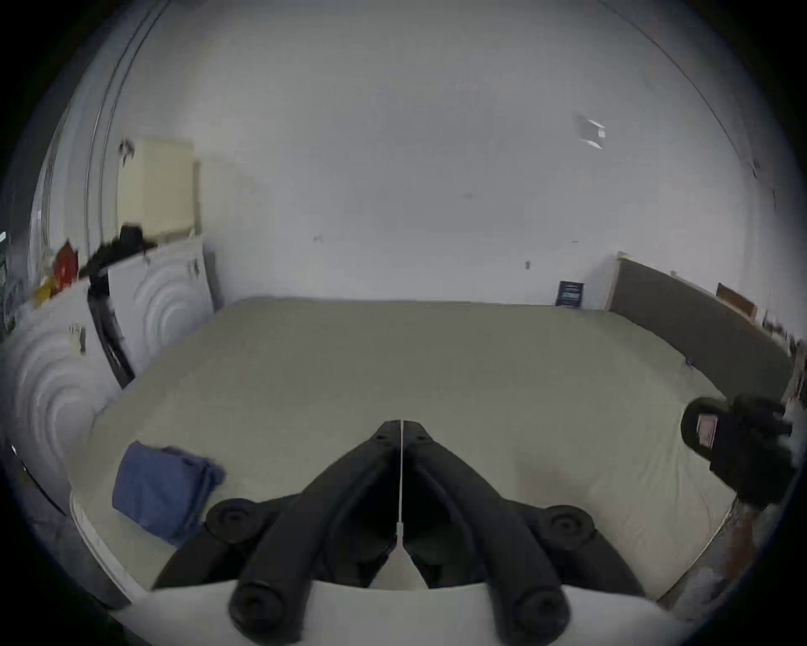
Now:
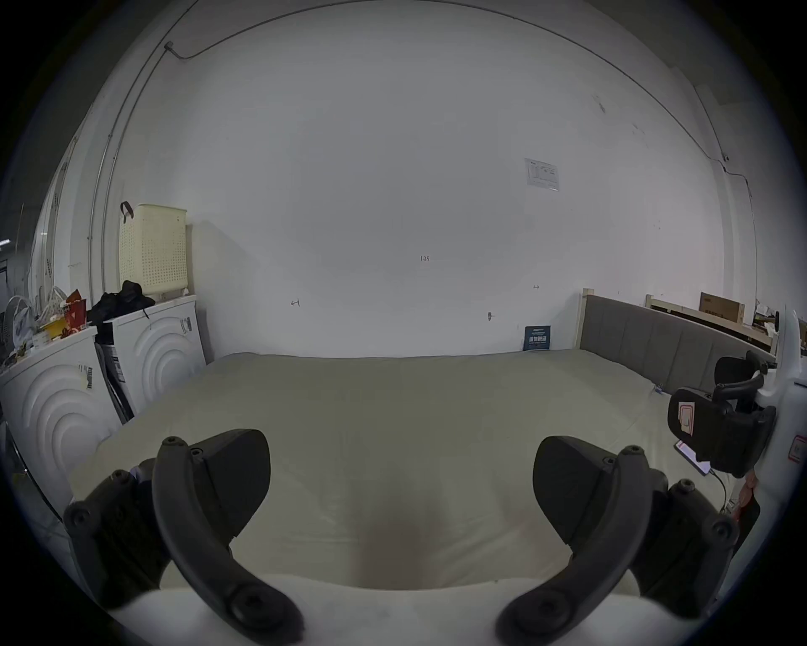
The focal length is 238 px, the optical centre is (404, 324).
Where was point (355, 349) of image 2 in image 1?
[384, 291]
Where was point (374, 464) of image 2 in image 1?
[433, 417]
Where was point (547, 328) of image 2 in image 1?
[581, 286]
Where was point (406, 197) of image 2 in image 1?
[448, 131]
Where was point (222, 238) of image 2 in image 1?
[235, 173]
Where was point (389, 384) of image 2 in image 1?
[429, 327]
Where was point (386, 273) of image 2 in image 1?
[423, 209]
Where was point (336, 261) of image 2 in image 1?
[367, 194]
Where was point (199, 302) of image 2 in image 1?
[207, 243]
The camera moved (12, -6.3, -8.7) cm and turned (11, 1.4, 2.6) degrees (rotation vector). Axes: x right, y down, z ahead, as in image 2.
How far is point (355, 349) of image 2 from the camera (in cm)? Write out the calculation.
Same point in image 1: (384, 291)
Lens distortion: small
Corrected for the turn = (384, 291) rotated by (-11, -1.4, -2.6) degrees = (378, 338)
Disparity in x = 378 - 355 = 23 px
Pixels from centre = 378 - 404 = -26 px
Depth = (focal length * move right - pixels from centre * move ahead) / disparity = (238 * 12 - (-26) * (-8.7)) / 23 = (2856 - 226.2) / 23 = 2629.8 / 23 = 114.3 cm
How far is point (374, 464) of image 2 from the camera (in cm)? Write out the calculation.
Same point in image 1: (433, 417)
Lens distortion: too large to triangulate
Depth: about 46.5 cm
